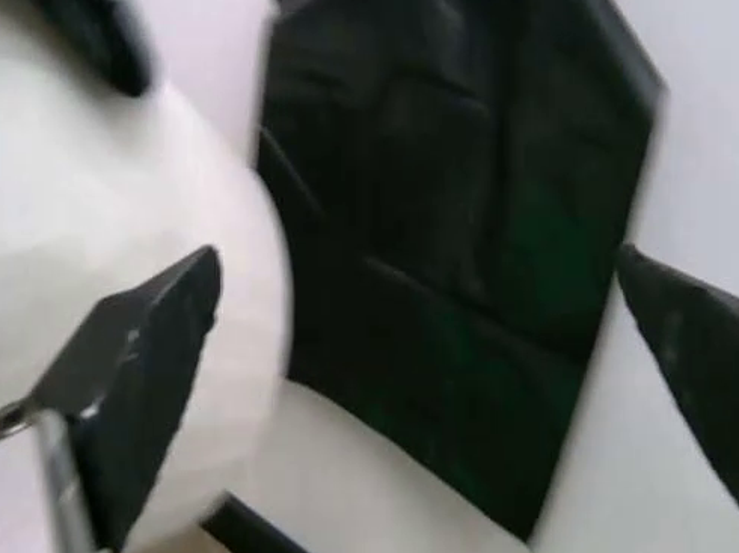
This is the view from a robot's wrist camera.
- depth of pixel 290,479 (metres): 0.536
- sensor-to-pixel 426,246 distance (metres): 0.395
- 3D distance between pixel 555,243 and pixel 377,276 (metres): 0.144
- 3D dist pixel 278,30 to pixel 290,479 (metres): 0.346
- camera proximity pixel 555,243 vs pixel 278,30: pixel 555,243
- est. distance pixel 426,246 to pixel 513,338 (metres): 0.086
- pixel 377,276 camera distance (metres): 0.418
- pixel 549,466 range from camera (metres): 0.380
